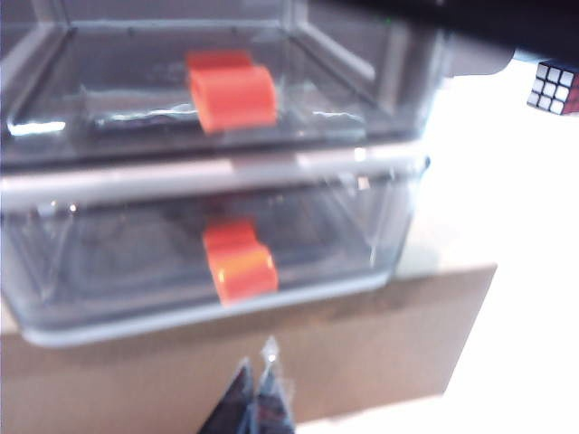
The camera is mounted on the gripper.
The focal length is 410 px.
How far does the camera sit from the surface at 123,322? -> 14.2 cm.
What's the distance from my viewpoint to the surface at 543,349? -> 24.5 cm.
Which one is more in the foreground, the surface at 530,193 or the surface at 173,369? -> The surface at 173,369.
Give me the depth of the surface at 213,309. -> 14.7 cm.
Report the depth value at the surface at 202,328. -> 15.0 cm.
Along the viewing direction, how far away is the surface at 244,329? -> 15.5 cm.
The surface at 543,349 is how far from the surface at 173,369? -> 21.3 cm.
